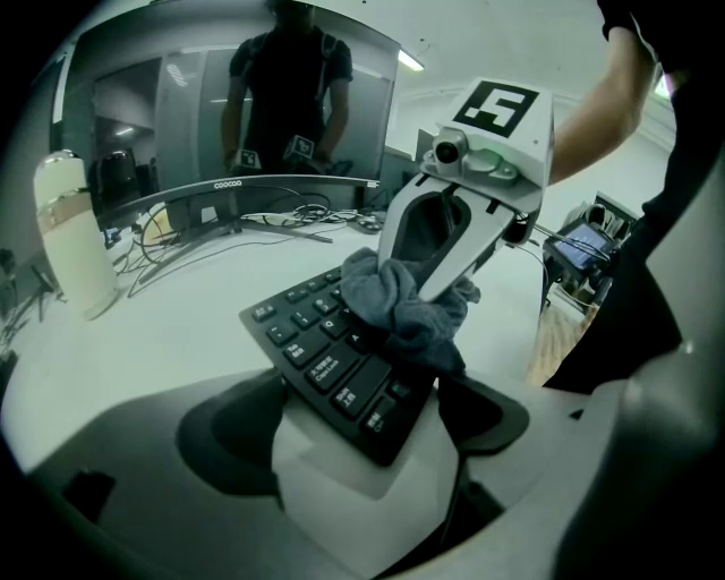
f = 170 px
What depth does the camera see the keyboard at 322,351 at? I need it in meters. 0.097 meters.
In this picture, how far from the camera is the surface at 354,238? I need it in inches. 13.9 inches.
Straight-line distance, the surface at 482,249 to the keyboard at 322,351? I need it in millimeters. 131 millimeters.
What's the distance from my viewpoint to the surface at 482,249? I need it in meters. 0.110 meters.
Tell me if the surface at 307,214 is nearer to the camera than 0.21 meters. Nope.
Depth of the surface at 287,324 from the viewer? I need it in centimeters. 10.5 centimeters.
